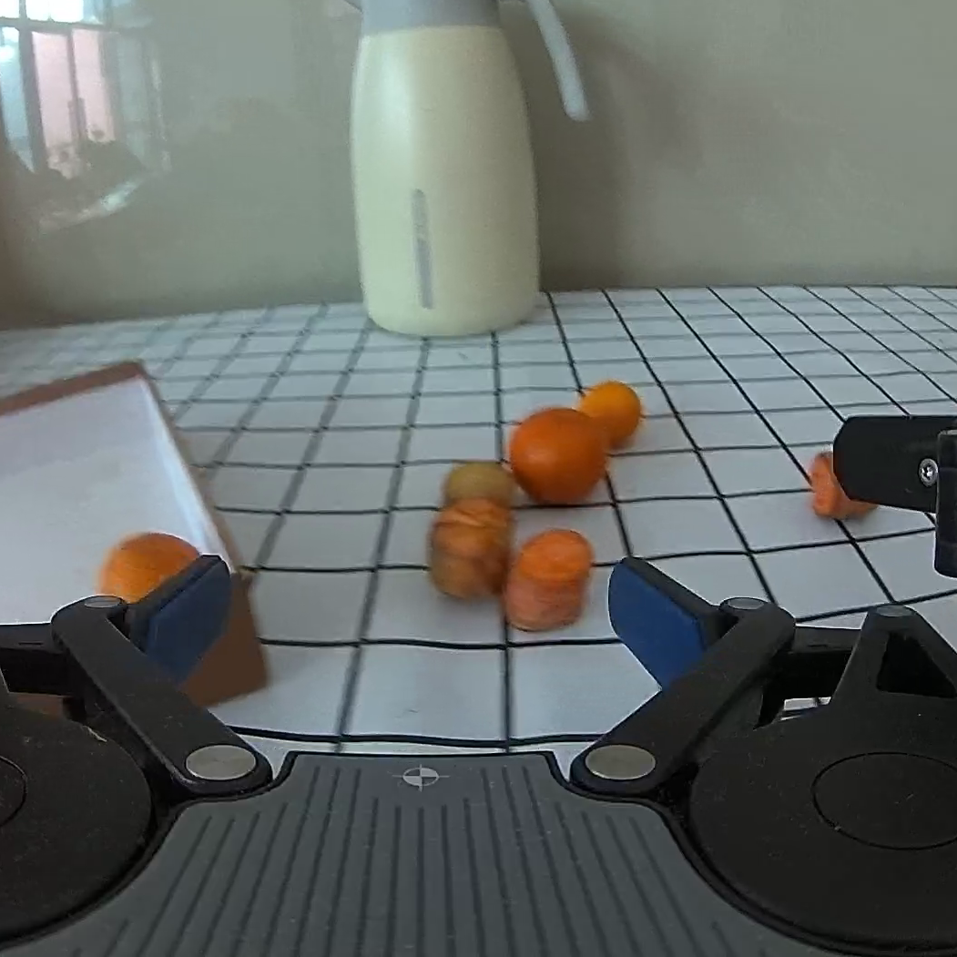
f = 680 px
1. From this view, does the fruit at x=555, y=449 appear wider than 1.9cm? Write 1 for yes and 0 for no.
1
2. Taking the fruit at x=555, y=449 as the reference point, is the box at x=14, y=494 to the right or to the left in the picture?
Left
